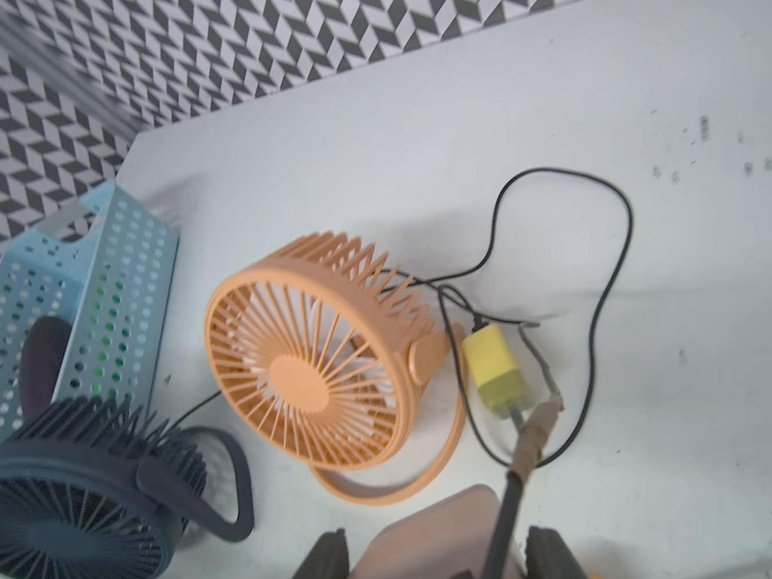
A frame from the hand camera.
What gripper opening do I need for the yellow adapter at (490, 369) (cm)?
Probably around 2.6 centimetres.
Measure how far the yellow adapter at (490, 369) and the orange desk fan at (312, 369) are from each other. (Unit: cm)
I'd say 10.1 centimetres.
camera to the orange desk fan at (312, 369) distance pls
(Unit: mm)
About 208 millimetres from the camera.
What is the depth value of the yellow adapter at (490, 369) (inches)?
8.9 inches from the camera.
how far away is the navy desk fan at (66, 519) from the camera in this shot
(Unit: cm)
The navy desk fan at (66, 519) sits about 23.6 centimetres away.
